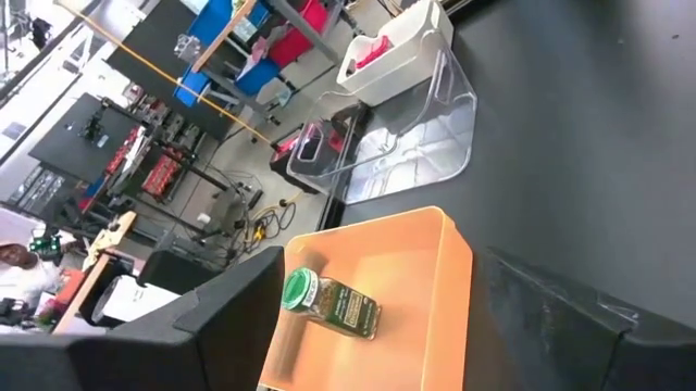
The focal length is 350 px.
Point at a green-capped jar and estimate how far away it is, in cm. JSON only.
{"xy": [325, 304], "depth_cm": 35.3}
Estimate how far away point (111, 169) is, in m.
3.067
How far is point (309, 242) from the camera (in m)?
0.485
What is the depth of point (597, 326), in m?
0.062
